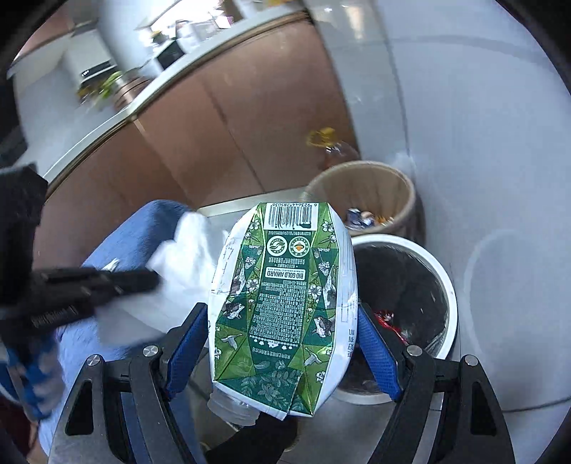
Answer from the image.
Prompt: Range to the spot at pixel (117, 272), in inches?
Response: The z-distance from the camera to the spot at pixel (117, 272) is 5.0 in.

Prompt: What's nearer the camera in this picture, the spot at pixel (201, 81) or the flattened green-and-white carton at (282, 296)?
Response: Of the spot at pixel (201, 81) and the flattened green-and-white carton at (282, 296), the shallower in depth is the flattened green-and-white carton at (282, 296).

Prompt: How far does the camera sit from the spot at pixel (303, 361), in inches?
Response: The camera is separated from the spot at pixel (303, 361) by 3.5 in.

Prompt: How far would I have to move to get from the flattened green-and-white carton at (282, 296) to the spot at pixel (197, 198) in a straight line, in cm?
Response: The real-world distance between the flattened green-and-white carton at (282, 296) and the spot at pixel (197, 198) is approximately 113.8 cm.

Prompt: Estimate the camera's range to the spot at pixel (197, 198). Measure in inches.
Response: The spot at pixel (197, 198) lies at roughly 43.6 in from the camera.

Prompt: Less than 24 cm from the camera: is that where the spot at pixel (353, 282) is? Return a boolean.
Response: true

